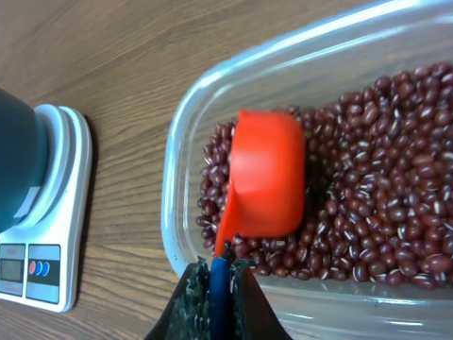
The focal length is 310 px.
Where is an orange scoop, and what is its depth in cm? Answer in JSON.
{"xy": [265, 198], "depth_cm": 12.9}
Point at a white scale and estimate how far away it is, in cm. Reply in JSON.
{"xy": [39, 245], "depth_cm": 31.6}
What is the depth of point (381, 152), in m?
0.14
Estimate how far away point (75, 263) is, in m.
0.29
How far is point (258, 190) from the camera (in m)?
0.13
